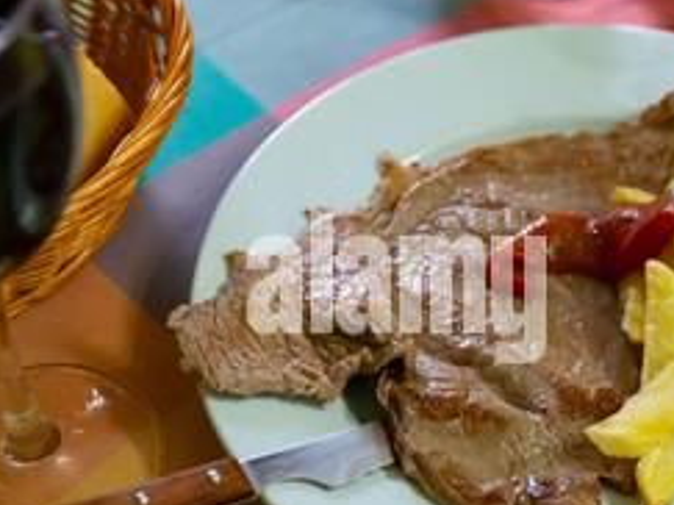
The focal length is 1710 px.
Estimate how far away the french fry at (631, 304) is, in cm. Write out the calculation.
Opposite edges: (634, 274), (637, 344)
True size ≈ 2.3 cm
Size in the image = sqrt((637 - 634)^2 + (344 - 274)^2) = 70 px
Depth = focal length * true size / size in the image = 1710 * 2.3 / 70 = 56.2 cm
